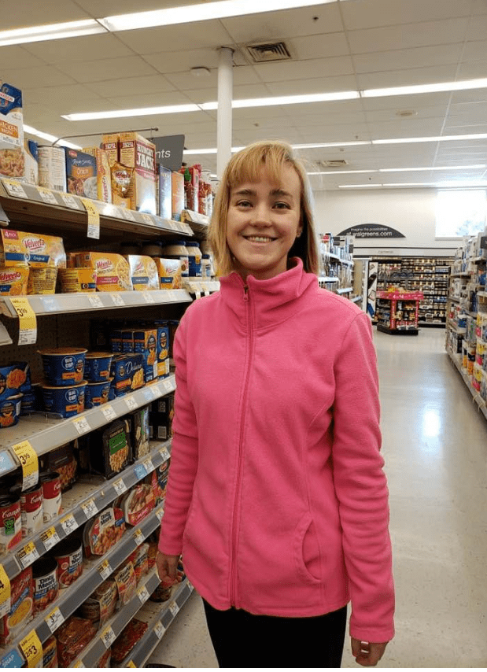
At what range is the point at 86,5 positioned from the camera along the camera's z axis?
5039 millimetres

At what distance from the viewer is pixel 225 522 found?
1.17 meters

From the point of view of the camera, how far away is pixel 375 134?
9734 millimetres

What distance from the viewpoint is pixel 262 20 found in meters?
5.28

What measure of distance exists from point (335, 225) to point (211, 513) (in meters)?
16.7

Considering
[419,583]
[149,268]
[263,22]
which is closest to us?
[149,268]

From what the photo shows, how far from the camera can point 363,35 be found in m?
5.58

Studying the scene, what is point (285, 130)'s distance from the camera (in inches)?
378

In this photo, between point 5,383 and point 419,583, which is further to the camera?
point 419,583

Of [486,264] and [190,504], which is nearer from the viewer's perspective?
[190,504]

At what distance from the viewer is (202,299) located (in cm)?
140

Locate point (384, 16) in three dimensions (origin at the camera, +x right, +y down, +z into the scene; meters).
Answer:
(1.41, -3.20, 5.18)

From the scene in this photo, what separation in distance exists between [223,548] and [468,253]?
338 inches

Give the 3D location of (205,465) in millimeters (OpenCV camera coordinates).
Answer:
(-91, 313, 1250)

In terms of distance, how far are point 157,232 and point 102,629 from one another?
1752 mm

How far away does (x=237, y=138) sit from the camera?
33.6 ft

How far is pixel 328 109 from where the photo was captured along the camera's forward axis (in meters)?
8.31

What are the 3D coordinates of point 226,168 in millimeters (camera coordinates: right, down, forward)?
(-41, -399, 1234)

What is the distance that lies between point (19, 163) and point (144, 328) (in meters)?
1.05

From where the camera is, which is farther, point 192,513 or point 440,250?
point 440,250

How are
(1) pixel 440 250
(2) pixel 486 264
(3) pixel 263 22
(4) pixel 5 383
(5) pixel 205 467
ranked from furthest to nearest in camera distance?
1. (1) pixel 440 250
2. (2) pixel 486 264
3. (3) pixel 263 22
4. (4) pixel 5 383
5. (5) pixel 205 467

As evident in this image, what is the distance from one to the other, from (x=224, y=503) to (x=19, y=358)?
4.29ft

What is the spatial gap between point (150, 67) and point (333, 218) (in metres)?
11.3
